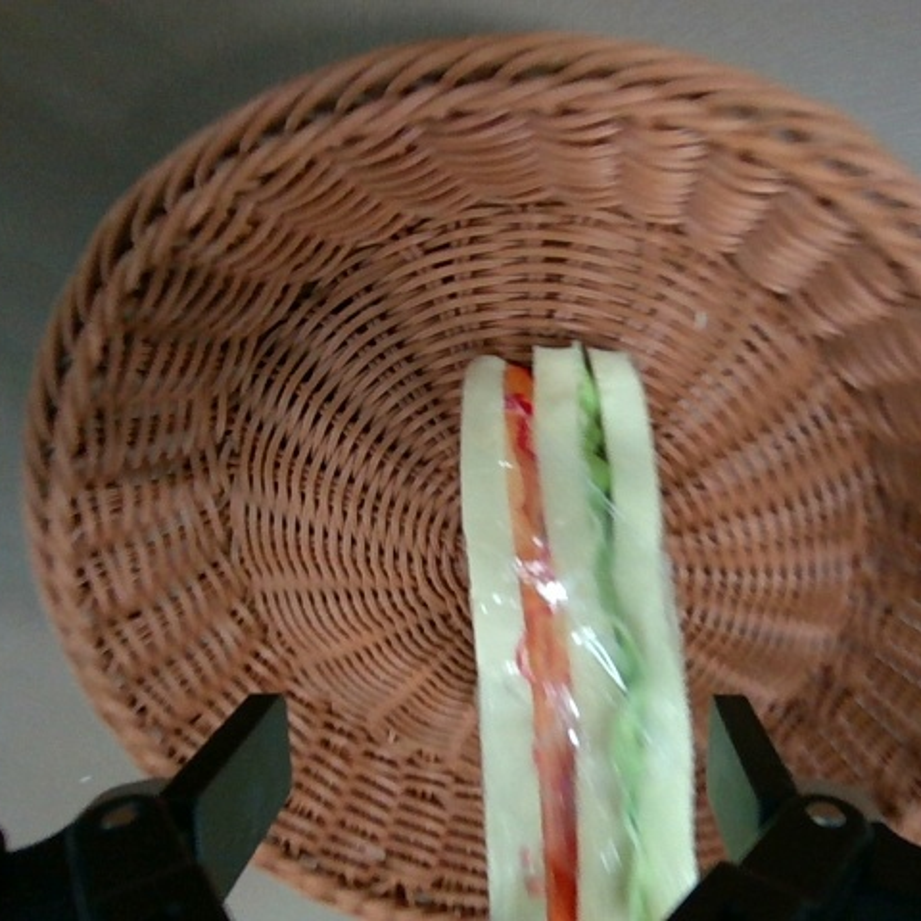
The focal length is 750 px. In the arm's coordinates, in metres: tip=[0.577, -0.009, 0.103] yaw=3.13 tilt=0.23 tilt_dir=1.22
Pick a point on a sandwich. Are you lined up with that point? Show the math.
Sandwich: at (566, 653)
Spot straight below the gripper: (508, 687)
Offset right in the image: about 0.013 m
Offset up in the image: about 0.006 m
Image right, in the arm's axes = (cos(yaw), sin(yaw)) = (cos(3.13), sin(3.13)) = (-1.000, 0.012)
Image up, in the arm's axes = (-sin(yaw), cos(yaw)) = (-0.012, -1.000)
Move = offset right * image right + offset up * image up = 0.013 * (-1.000, 0.012) + 0.006 * (-0.012, -1.000) = (-0.013, -0.006) m
Goal = tip + move = (0.577, -0.009) + (-0.013, -0.006) = (0.564, -0.015) m
Distance to move = sqrt((-0.013)^2 + (-0.006)^2) = 0.014 m
Lined up (within 0.02 m)? 0.014 < 0.02, so yes
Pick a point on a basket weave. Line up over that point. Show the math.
Basket weave: at (231, 442)
Spot straight below the gripper: (508, 687)
Offset right in the image: about -0.102 m
Offset up in the image: about 0.029 m
Image right, in the arm's axes = (cos(yaw), sin(yaw)) = (cos(3.13), sin(3.13)) = (-1.000, 0.012)
Image up, in the arm's axes = (-sin(yaw), cos(yaw)) = (-0.012, -1.000)
Move = offset right * image right + offset up * image up = -0.102 * (-1.000, 0.012) + 0.029 * (-0.012, -1.000) = (0.102, -0.030) m
Goal = tip + move = (0.577, -0.009) + (0.102, -0.030) = (0.679, -0.039) m
Distance to move = sqrt(0.102^2 + (-0.030)^2) = 0.106 m
Lined up before moving (within 0.02 m)? 0.106 >= 0.02, so no
